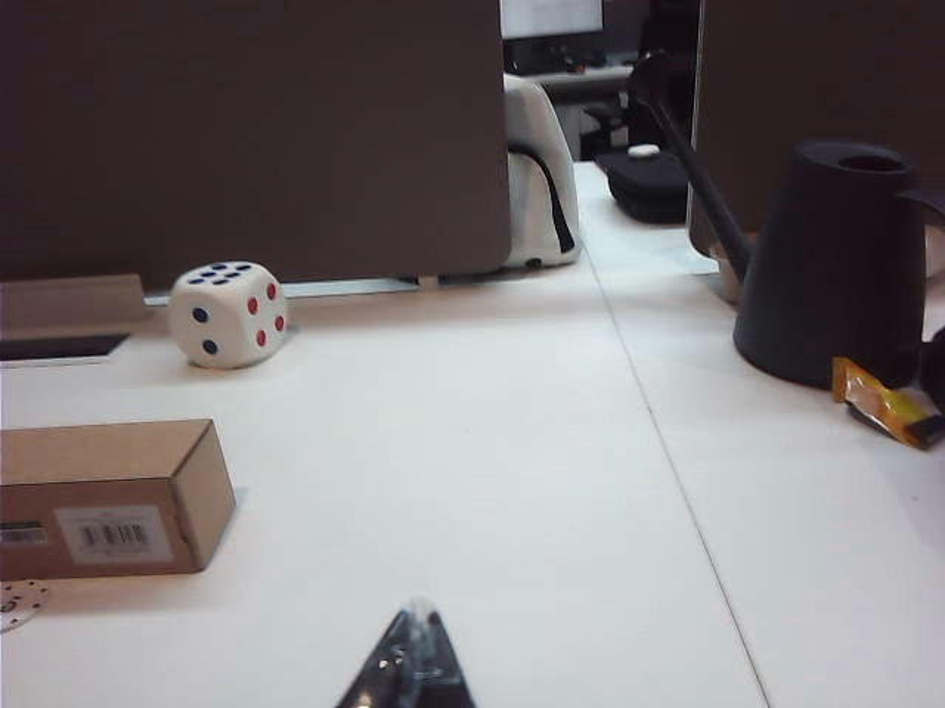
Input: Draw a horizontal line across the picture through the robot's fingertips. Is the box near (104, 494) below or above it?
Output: In the picture, the box near (104, 494) is above the robot's fingertips.
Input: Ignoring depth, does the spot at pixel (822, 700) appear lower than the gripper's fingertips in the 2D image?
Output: Yes.
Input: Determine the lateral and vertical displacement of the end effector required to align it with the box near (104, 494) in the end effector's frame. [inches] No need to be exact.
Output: To line the gripper up with the box near (104, 494) in its own frame, it should move 8 in left and 7 in down.
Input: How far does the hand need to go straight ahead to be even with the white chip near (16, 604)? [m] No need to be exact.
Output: The white chip near (16, 604): 0.18 m.
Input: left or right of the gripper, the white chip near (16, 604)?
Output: The answer is left.
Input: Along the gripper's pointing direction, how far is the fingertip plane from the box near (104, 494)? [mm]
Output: 213 mm along the approach axis.
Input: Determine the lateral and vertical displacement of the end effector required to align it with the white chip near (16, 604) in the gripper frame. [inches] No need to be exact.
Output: It's 10 in left and 10 in down in the gripper's frame.
